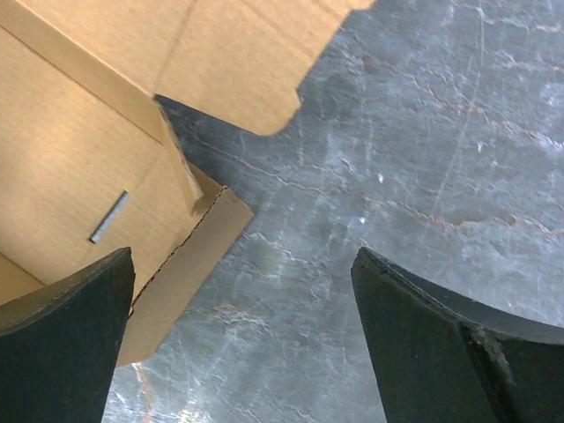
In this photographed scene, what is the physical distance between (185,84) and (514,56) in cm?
18.9

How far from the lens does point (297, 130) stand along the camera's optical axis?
196 mm

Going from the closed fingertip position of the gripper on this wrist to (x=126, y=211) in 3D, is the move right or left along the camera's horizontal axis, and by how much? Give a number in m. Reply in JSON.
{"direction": "left", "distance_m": 0.060}

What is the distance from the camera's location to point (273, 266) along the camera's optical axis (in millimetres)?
192

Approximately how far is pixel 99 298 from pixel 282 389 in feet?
0.388

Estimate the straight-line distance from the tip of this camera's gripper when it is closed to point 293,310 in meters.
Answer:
0.059

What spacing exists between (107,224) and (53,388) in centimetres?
10.6

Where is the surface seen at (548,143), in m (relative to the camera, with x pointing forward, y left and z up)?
(0.219, -0.143, 0.037)

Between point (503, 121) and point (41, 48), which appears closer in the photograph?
point (41, 48)

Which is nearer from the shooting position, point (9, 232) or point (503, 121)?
point (9, 232)

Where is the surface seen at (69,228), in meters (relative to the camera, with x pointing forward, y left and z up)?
(0.174, 0.102, -0.008)

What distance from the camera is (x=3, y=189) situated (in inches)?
6.66

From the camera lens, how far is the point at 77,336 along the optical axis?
0.306 feet

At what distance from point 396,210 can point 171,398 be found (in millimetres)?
148

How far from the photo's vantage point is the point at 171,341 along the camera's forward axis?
0.600 ft

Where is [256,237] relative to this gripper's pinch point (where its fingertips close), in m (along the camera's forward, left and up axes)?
(0.043, -0.003, 0.004)

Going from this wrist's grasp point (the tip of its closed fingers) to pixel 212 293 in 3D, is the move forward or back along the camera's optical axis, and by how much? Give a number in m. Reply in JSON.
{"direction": "forward", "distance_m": 0.038}

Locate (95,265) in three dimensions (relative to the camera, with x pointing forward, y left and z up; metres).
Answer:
(0.116, 0.060, -0.017)

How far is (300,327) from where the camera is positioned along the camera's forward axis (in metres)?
0.194

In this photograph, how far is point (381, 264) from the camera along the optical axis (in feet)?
0.411

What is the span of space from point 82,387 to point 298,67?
0.346 ft

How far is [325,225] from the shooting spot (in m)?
0.197

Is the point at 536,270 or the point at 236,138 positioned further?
the point at 536,270

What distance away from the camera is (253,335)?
0.190m

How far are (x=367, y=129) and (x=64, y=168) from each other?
15.2cm
